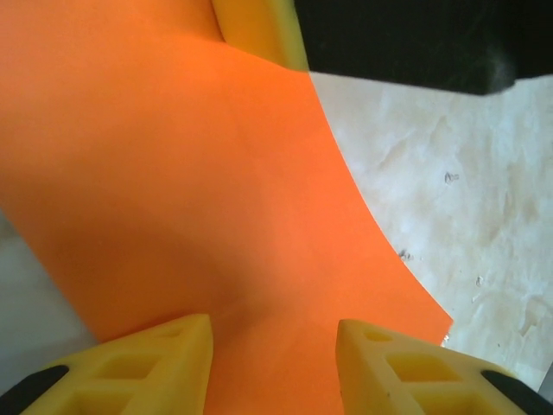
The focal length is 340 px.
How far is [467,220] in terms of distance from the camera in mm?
184

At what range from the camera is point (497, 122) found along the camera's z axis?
20.0 centimetres

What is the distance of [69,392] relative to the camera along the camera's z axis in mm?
57

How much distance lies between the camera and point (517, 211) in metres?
0.226

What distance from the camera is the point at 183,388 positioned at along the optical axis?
7.0 cm

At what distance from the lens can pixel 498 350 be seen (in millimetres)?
220

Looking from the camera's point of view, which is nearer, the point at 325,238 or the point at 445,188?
the point at 325,238

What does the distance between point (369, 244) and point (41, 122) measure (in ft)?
0.374

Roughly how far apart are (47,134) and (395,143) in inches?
4.84

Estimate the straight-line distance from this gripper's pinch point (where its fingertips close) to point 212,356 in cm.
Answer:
2.0

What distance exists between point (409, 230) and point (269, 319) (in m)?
0.080

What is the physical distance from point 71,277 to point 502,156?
0.233m

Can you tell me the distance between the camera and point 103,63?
76 millimetres

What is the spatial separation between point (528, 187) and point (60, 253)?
0.917 ft

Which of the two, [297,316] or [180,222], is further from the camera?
[297,316]

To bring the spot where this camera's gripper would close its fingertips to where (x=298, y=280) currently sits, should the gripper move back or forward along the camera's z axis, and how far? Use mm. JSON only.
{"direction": "forward", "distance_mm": 22}

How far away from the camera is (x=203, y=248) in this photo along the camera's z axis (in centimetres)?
9.4

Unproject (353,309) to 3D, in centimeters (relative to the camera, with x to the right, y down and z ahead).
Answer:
(3.2, 3.9, 13.3)

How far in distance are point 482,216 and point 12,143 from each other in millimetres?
217

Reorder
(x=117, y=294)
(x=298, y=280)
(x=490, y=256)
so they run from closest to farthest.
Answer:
(x=117, y=294)
(x=298, y=280)
(x=490, y=256)

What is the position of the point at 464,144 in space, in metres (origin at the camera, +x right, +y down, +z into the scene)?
(0.102, -0.035, 0.178)

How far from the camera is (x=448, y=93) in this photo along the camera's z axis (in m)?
0.166

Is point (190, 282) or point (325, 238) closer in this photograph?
point (190, 282)

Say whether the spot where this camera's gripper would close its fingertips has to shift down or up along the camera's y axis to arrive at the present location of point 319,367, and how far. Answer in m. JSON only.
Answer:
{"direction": "down", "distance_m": 0.023}

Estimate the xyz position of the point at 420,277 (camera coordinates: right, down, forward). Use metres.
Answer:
(0.071, 0.031, 0.160)

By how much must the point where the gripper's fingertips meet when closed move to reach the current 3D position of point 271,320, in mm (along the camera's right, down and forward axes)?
(-1, 1, 16)

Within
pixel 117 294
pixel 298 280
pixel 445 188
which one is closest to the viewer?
pixel 117 294
